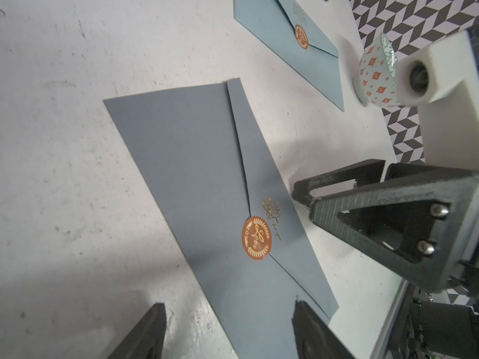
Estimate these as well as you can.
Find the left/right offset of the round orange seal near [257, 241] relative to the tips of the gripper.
right 2.8 cm
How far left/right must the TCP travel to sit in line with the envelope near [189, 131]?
left 2.0 cm
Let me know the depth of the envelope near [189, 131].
13.7 cm
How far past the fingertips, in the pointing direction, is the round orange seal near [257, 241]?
5.9 cm
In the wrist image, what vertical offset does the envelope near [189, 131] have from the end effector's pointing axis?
up 6.1 cm
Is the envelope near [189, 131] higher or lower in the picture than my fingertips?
higher
